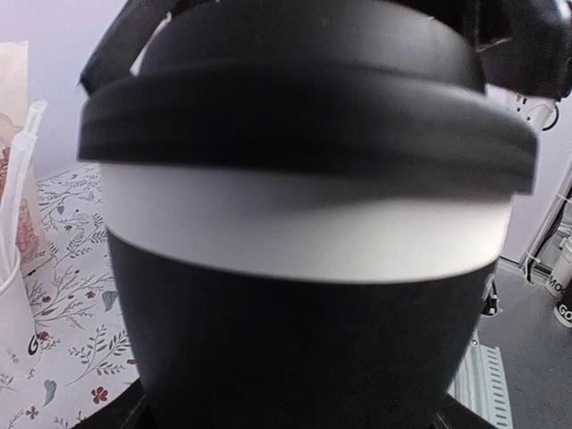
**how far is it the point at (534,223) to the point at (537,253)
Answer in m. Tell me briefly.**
About 0.072 m, straight-line.

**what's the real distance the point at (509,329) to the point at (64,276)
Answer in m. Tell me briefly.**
roughly 0.652 m

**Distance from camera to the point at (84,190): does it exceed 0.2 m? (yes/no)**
yes

